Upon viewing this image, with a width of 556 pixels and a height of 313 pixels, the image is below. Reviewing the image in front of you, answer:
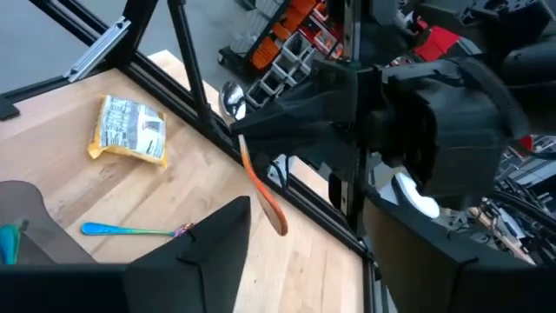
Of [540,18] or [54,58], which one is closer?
[540,18]

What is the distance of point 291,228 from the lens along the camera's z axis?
2.041 feet

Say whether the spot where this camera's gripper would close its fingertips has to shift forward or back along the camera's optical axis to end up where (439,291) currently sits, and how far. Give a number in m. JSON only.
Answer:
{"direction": "back", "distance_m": 0.045}

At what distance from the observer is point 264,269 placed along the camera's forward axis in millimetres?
508

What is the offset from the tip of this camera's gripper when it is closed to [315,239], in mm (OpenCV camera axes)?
(74, 168, 539)

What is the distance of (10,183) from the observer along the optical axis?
0.902 feet

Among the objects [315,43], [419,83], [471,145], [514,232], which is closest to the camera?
[471,145]

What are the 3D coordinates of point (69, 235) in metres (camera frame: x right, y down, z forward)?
(-0.266, 0.097, 0.351)

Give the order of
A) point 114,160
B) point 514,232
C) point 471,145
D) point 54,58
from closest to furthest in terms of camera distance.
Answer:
point 471,145, point 114,160, point 54,58, point 514,232

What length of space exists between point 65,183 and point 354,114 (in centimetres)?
41.2

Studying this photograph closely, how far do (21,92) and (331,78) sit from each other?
50.0 centimetres

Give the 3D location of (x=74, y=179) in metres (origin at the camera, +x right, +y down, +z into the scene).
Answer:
(-0.293, 0.030, 0.397)

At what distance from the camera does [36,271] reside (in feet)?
0.113

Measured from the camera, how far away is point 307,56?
2117 millimetres

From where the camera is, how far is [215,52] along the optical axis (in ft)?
9.092

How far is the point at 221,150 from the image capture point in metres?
0.630

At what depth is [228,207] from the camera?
93mm

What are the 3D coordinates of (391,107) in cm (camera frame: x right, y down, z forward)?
(6.7, -3.1, 16.8)

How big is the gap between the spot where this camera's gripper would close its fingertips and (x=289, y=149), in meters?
0.074

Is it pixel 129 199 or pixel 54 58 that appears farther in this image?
pixel 54 58

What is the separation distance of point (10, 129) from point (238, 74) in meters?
2.491

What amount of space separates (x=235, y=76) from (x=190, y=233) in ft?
9.228

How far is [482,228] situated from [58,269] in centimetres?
290.1

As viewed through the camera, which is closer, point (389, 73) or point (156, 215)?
point (389, 73)

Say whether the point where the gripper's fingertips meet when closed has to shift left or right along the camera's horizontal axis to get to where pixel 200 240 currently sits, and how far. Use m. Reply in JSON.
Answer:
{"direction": "left", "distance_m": 0.030}

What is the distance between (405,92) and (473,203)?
0.071m

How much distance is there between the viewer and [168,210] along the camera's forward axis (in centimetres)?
46.0
